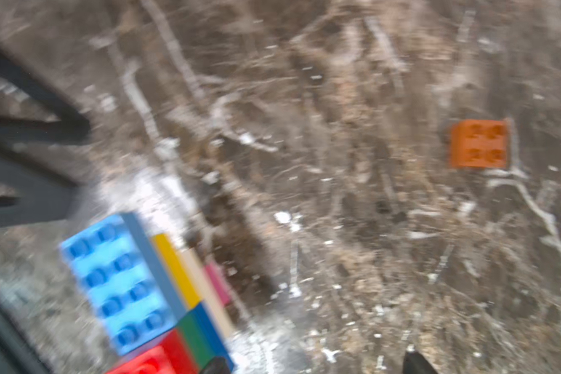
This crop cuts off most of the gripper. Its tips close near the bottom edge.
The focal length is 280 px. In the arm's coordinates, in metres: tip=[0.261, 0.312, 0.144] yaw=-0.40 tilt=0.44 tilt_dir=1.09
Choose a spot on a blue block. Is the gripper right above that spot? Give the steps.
Blue block: pixel (150, 300)
Spot straight below the gripper: (311, 273)
Error right in the image ≈ -0.085 m
Error up in the image ≈ 0.004 m
Image right, in the arm's axes = (cos(yaw), sin(yaw)) = (cos(-0.40), sin(-0.40)) = (0.921, -0.389)
Image up, in the arm's axes = (-sin(yaw), cos(yaw)) = (0.389, 0.921)
Move = error right · image right + error up · image up = -0.085 · (0.921, -0.389) + 0.004 · (0.389, 0.921) = (-0.077, 0.037) m
Target = tip + move = (0.261, 0.312) + (-0.077, 0.037) = (0.184, 0.349) m
Length of the move = √((-0.077)² + 0.037²) = 0.085 m
Lined up (within 0.02 m)? 0.085 ≥ 0.02, so no
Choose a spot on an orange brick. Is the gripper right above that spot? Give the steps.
Orange brick: pixel (480, 144)
Spot straight below the gripper: (311, 273)
Error right in the image ≈ 0.122 m
Error up in the image ≈ 0.094 m
Image right, in the arm's axes = (cos(yaw), sin(yaw)) = (cos(-0.40), sin(-0.40)) = (0.921, -0.389)
Image up, in the arm's axes = (-sin(yaw), cos(yaw)) = (0.389, 0.921)
Move = error right · image right + error up · image up = 0.122 · (0.921, -0.389) + 0.094 · (0.389, 0.921) = (0.149, 0.039) m
Target = tip + move = (0.261, 0.312) + (0.149, 0.039) = (0.410, 0.351) m
Length of the move = √(0.149² + 0.039²) = 0.154 m
Lined up (within 0.02 m)? 0.154 ≥ 0.02, so no
